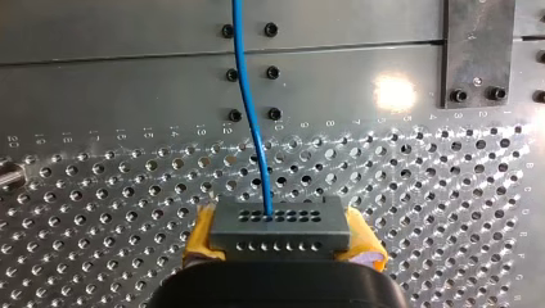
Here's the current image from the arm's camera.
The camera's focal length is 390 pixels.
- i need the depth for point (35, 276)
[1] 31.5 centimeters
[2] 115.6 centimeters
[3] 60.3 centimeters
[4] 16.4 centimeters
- 1
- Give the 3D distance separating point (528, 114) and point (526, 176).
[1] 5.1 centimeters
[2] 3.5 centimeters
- 1
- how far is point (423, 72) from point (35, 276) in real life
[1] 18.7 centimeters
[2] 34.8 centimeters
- 2
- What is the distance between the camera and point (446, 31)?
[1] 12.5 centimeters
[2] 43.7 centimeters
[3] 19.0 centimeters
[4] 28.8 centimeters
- 4
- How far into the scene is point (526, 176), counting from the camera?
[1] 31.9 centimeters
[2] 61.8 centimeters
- 1
